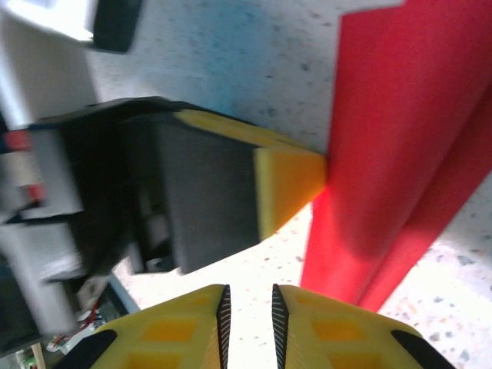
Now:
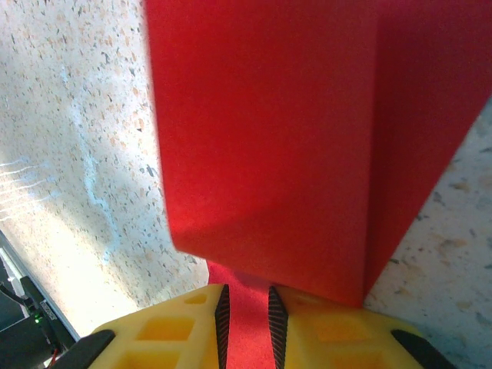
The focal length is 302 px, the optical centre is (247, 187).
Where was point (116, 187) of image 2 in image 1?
hidden
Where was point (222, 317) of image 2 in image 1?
on the gripper
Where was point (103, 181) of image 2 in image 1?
hidden
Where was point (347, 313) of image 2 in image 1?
on the gripper
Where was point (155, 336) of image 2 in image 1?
on the gripper
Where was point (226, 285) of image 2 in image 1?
on the gripper
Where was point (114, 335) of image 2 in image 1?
on the gripper
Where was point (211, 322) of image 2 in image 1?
on the gripper
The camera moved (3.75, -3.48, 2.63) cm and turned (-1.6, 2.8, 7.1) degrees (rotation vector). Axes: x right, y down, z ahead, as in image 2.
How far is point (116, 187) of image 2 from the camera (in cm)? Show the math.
Same point in image 1: hidden, so can't triangulate
Depth by eye ≈ 14.4 cm
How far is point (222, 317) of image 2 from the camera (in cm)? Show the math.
Same point in image 1: it moves with the camera, so can't triangulate
Depth by eye ≈ 8.1 cm
